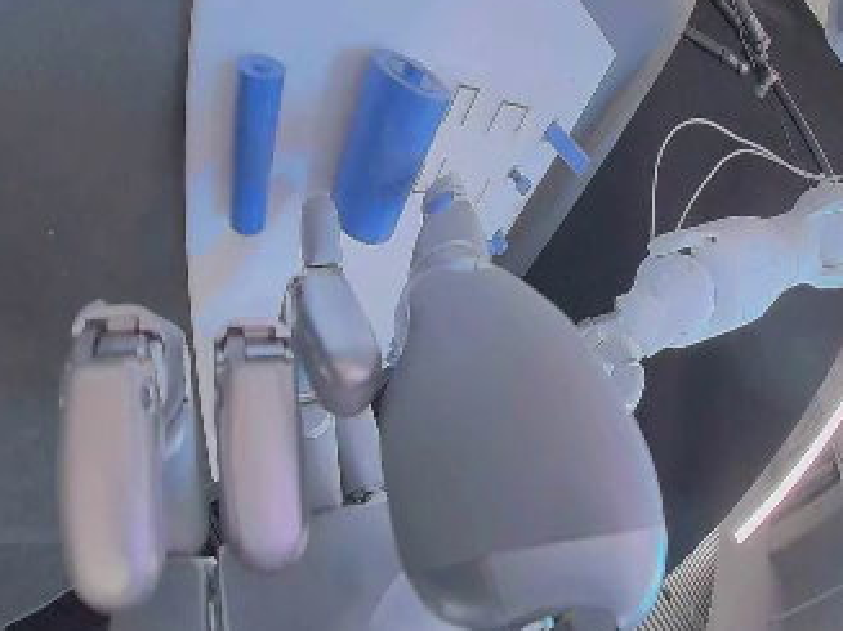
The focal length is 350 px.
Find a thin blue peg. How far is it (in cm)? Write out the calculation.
Pixel: (256, 140)
Endpoints: (250, 235), (262, 56)
Size in the image = sqrt((262 - 250)**2 + (235 - 56)**2) = 179 px
True size ~ 5.0 cm
Depth = focal length * true size / size in the image = 350 * 5.0 / 179 = 9.8 cm
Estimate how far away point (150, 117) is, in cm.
8.2
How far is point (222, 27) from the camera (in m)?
0.079
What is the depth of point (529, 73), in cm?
20.9
